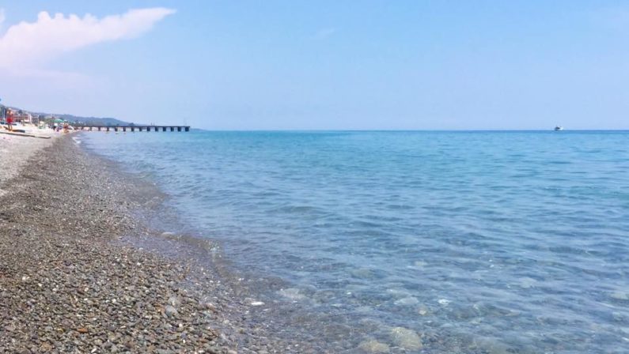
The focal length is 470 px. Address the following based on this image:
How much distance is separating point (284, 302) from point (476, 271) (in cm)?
351

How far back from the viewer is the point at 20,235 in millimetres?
8469

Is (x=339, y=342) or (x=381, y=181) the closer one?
(x=339, y=342)

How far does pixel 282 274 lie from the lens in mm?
8172

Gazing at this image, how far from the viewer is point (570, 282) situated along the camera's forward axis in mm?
7629

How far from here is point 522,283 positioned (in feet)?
25.0

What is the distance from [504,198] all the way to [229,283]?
39.3ft

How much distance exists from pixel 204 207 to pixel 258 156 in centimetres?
2761

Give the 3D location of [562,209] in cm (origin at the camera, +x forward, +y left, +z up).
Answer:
(1409, -744, -98)

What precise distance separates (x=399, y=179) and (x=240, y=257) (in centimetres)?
1418

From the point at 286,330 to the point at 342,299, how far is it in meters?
1.31

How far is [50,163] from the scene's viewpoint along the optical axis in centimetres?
2230

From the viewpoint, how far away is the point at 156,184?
20.9 metres

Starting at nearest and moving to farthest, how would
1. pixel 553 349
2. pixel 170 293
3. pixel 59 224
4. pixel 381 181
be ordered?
pixel 553 349, pixel 170 293, pixel 59 224, pixel 381 181

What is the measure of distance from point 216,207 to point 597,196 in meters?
13.3

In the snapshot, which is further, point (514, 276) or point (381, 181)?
point (381, 181)

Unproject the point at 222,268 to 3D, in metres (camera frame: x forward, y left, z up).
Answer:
(8.51, 1.66, -1.65)

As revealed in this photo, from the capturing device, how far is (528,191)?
18234 mm

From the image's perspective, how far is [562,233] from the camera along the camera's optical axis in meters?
10.9

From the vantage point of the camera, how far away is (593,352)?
17.7ft

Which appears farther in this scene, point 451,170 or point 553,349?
point 451,170

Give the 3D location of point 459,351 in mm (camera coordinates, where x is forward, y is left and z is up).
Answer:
(5457, -1680, -2024)

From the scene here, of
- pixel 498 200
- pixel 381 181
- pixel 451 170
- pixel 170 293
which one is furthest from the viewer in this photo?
pixel 451 170
